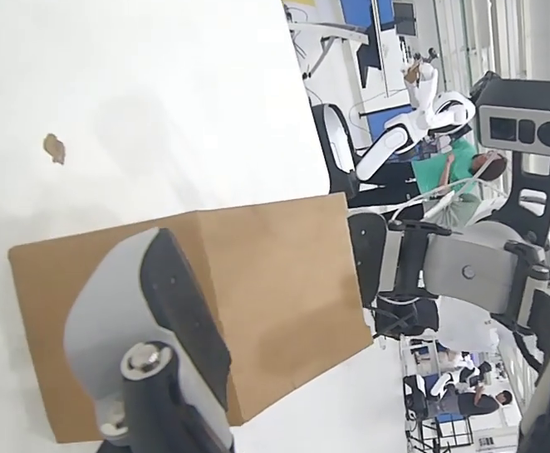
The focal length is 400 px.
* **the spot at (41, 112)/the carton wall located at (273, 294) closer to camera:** the carton wall located at (273, 294)
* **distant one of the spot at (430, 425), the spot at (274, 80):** the spot at (430, 425)
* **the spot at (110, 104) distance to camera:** 24.9 centimetres
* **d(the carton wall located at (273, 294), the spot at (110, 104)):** 15.3 centimetres
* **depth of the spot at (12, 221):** 18.1 centimetres
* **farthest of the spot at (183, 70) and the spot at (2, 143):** the spot at (183, 70)
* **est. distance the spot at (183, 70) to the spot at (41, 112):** 14.9 centimetres
